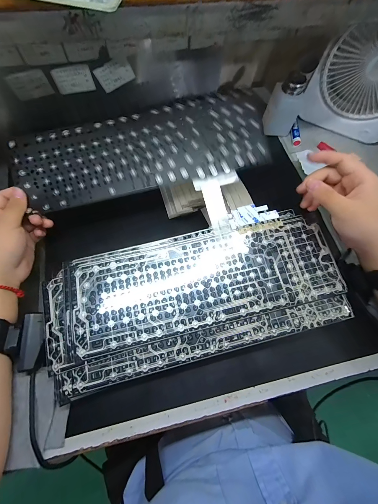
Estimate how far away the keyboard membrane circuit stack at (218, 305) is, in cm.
29.7
